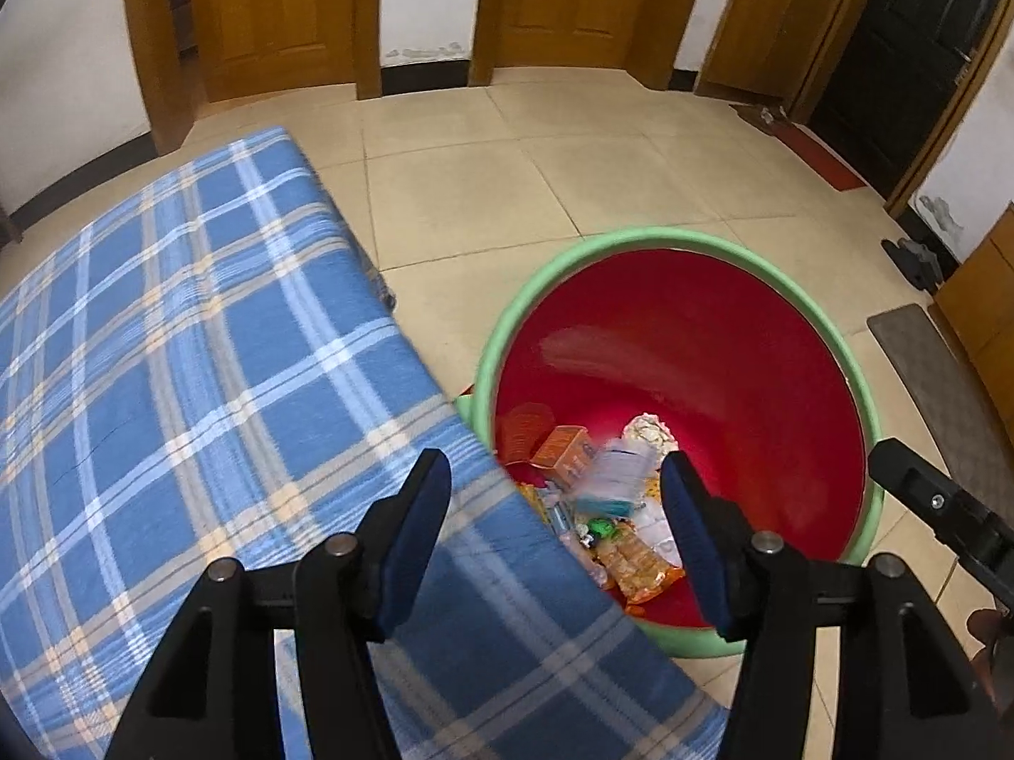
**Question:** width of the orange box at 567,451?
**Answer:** 5.4 centimetres

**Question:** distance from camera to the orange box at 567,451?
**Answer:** 39.0 centimetres

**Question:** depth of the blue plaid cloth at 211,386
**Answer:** 14.7 centimetres

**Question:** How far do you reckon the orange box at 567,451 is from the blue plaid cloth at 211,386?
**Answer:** 30.1 centimetres

